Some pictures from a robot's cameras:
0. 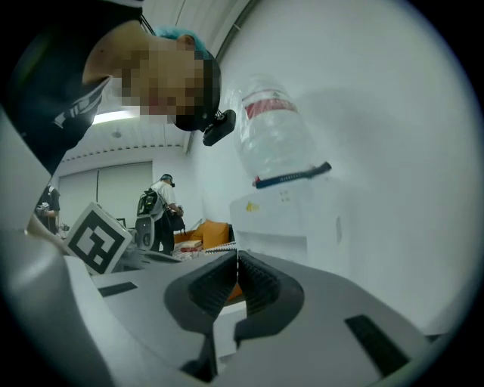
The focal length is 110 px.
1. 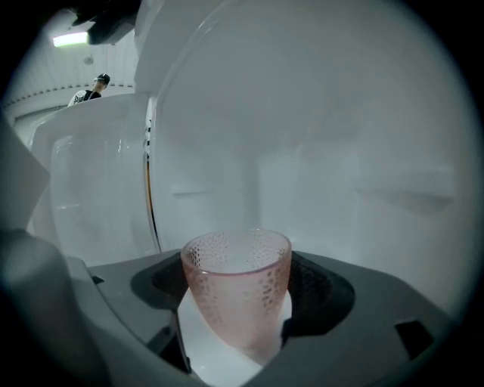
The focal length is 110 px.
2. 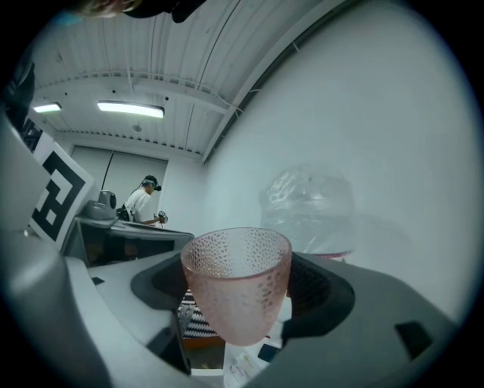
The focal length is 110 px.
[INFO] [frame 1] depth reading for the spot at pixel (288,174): 0.6 ft.
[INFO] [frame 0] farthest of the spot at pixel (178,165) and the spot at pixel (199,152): The spot at pixel (178,165).
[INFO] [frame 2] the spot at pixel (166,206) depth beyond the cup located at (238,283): 8.0 ft.
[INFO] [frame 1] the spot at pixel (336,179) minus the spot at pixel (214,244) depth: 0.1 ft.
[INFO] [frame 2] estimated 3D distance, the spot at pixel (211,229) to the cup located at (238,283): 5.9 ft.
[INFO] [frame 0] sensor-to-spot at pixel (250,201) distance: 1.0 ft.
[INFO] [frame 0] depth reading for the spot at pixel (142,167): 8.4 ft.
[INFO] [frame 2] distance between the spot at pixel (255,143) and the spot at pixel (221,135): 4.5 ft.
